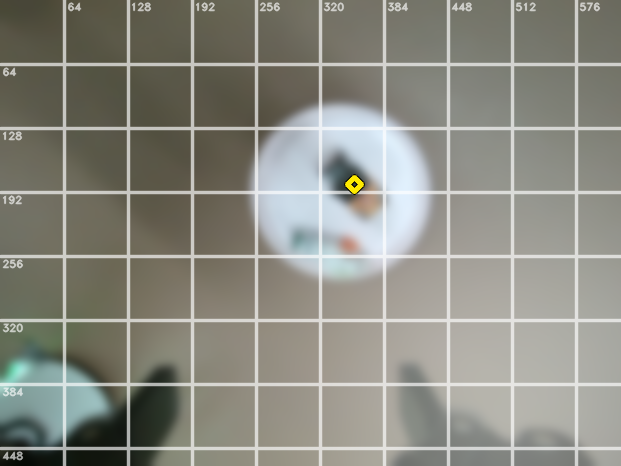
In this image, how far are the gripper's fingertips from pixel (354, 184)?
23.4 cm.

